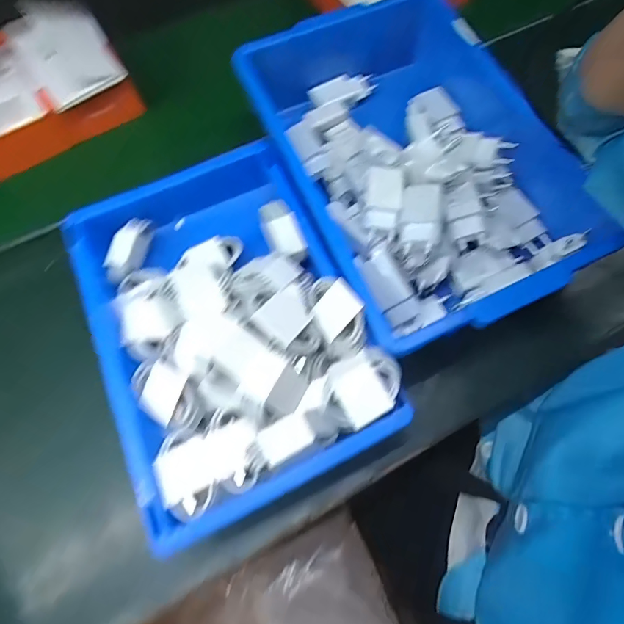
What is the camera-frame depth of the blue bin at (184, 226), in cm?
39.6
